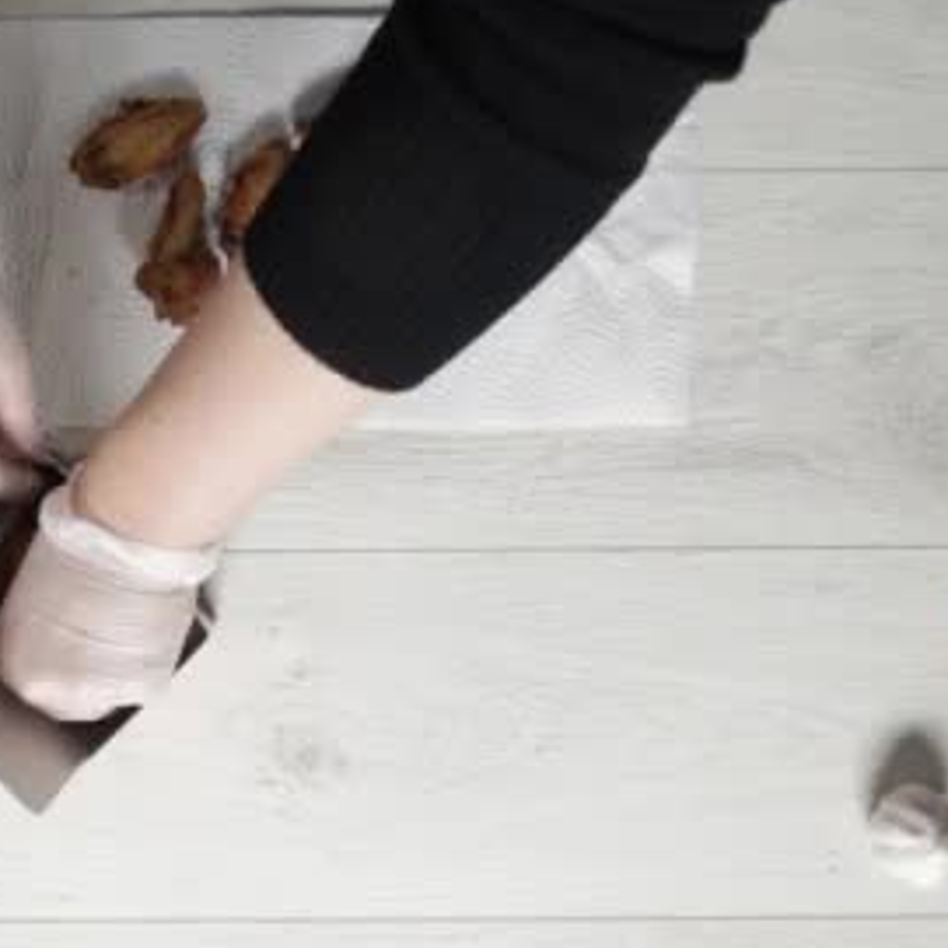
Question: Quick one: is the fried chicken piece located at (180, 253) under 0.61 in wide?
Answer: No

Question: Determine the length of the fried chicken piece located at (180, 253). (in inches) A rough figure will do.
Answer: 3

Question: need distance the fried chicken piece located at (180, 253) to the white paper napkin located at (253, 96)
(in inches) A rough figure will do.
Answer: 4

